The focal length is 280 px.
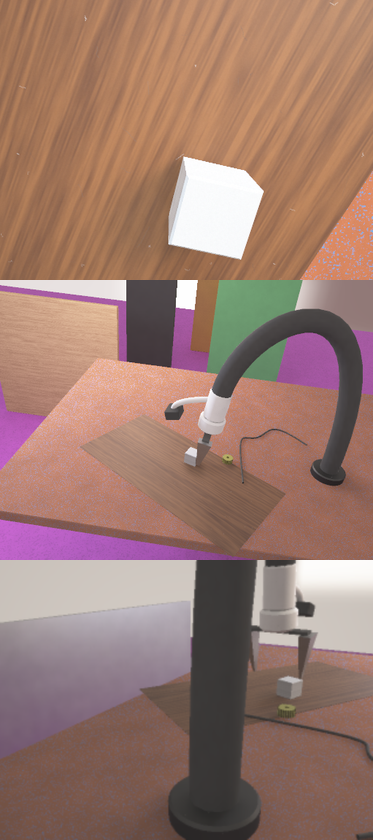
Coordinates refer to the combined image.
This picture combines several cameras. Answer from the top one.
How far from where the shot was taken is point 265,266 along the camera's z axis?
163 millimetres

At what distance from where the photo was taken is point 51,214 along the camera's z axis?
0.151 metres

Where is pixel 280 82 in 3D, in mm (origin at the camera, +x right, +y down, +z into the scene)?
(46, -28, 145)

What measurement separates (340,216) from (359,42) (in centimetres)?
9.0

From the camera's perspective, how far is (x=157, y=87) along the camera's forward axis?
0.467 ft

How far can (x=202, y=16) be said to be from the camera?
13.8 centimetres

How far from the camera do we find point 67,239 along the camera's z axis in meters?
0.154

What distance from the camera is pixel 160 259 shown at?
0.159 meters

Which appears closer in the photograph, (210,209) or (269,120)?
(210,209)

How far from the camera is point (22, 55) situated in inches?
5.36

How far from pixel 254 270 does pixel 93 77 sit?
0.454ft

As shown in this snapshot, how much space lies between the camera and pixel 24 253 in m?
0.154

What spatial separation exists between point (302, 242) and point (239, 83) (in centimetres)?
9.6

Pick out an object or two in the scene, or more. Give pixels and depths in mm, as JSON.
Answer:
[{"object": "block", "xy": [213, 208], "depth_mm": 119}]

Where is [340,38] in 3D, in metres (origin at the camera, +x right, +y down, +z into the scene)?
(0.072, -0.047, 0.143)

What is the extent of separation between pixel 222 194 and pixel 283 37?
81 millimetres
